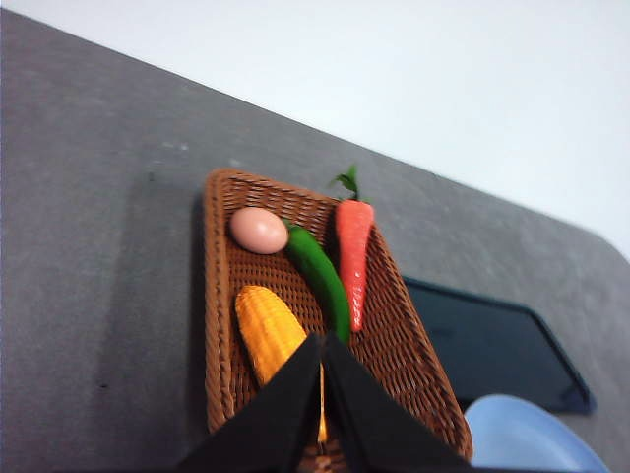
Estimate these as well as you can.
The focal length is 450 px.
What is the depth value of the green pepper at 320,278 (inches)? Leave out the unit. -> 17.0
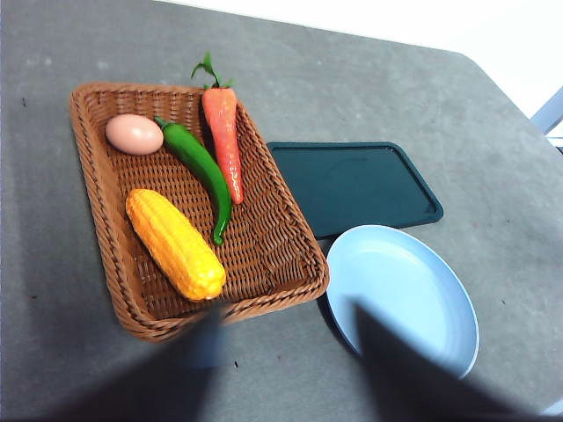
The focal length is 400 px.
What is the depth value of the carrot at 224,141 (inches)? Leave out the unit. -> 18.4
